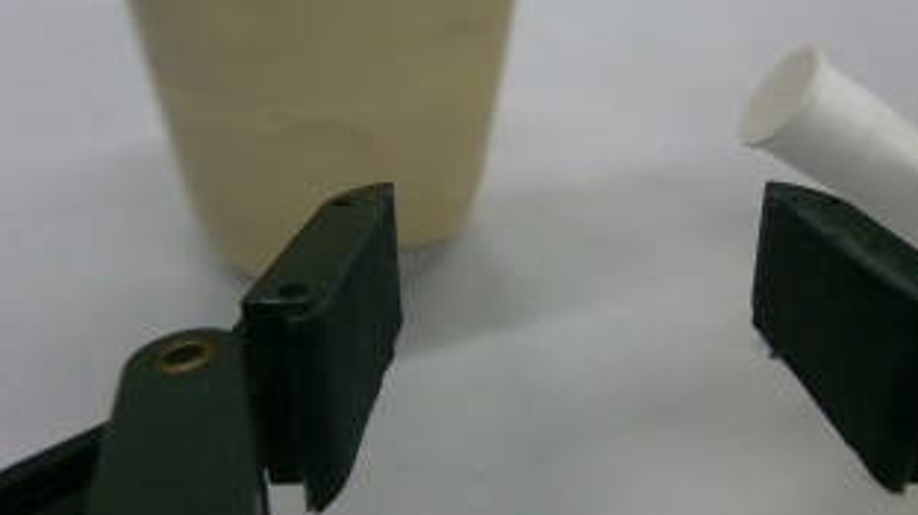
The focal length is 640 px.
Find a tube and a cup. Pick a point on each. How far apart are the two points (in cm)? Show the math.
Tube: pixel (857, 145), depth ≈ 14.2 cm
Cup: pixel (313, 51), depth ≈ 13.1 cm
Difference across the image ≈ 11.9 cm
Depth difference = 14.2 − 13.1 = 1.1 cm
Straight-line distance = √(difference across the image² + depth difference²) = √(11.9² + 1.1²) = 12.0 cm
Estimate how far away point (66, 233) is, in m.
0.192
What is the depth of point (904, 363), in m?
0.071
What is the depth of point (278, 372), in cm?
7.0
